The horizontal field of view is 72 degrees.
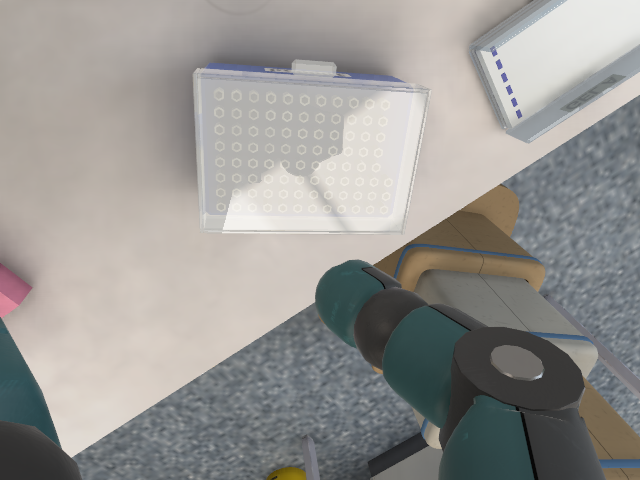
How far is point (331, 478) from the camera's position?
6.307 ft

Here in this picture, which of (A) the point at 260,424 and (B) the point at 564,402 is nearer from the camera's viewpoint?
(B) the point at 564,402

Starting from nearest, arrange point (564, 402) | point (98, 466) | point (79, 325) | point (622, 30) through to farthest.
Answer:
point (564, 402) < point (622, 30) < point (79, 325) < point (98, 466)

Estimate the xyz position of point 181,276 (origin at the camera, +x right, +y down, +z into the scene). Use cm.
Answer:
(-10.5, 2.8, 33.0)

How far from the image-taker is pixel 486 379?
0.108 metres

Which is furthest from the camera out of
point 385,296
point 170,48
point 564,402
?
point 170,48

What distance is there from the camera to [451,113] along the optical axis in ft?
0.993

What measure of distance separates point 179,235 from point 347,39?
6.87 inches

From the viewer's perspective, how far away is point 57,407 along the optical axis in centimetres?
36.9

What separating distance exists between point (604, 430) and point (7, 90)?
78.0 cm

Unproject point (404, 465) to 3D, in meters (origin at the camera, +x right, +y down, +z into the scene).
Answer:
(0.346, 0.922, 1.786)

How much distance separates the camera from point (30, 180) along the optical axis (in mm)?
281

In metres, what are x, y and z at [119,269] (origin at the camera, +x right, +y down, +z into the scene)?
(-0.147, 0.022, 0.319)

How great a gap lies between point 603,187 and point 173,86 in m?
1.548

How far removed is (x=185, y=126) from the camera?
28.0cm

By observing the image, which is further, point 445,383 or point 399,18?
point 399,18

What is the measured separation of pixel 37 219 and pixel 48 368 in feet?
0.435

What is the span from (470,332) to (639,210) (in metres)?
1.734

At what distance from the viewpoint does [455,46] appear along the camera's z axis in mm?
282

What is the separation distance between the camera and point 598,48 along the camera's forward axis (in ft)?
0.945

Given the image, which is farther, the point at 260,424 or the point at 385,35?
the point at 260,424

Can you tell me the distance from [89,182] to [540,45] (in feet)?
1.005

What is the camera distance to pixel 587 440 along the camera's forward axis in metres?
0.096
